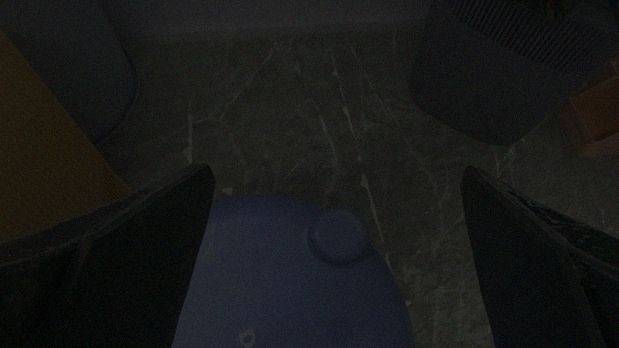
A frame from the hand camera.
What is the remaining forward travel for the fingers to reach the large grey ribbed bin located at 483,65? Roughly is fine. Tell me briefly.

Roughly 318mm.

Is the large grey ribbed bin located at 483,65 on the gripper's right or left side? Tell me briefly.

The answer is right.

